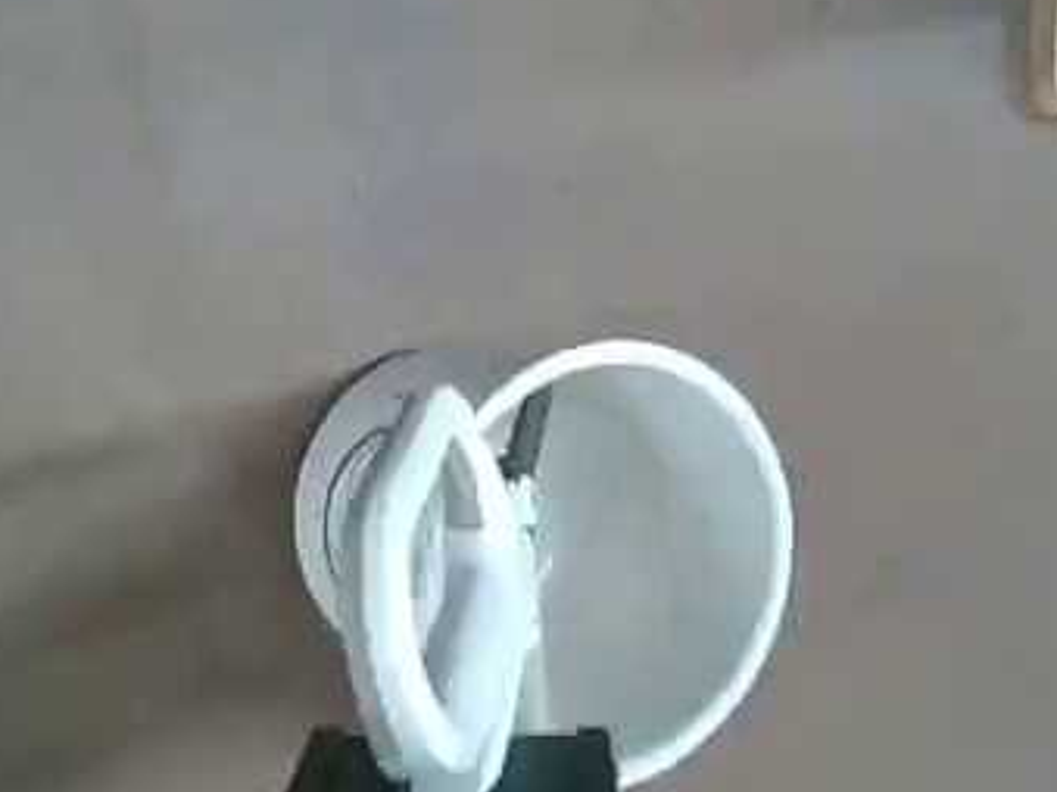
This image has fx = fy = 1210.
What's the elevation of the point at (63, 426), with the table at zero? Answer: About 0.0 cm
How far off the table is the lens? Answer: About 29.7 cm
